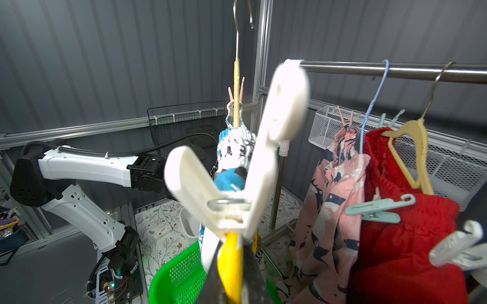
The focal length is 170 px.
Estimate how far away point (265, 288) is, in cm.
6.4
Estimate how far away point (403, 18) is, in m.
0.470
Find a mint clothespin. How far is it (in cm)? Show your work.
Position in the image: (379, 207)
Edges: (379, 199), (383, 222)
Size in pixels = √((383 - 379)² + (222 - 199)²) = 23 px
True size ≈ 3.0 cm
Distance = focal length · true size / size in pixels = 170 · 3.0 / 23 = 22.2 cm
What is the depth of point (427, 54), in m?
0.447
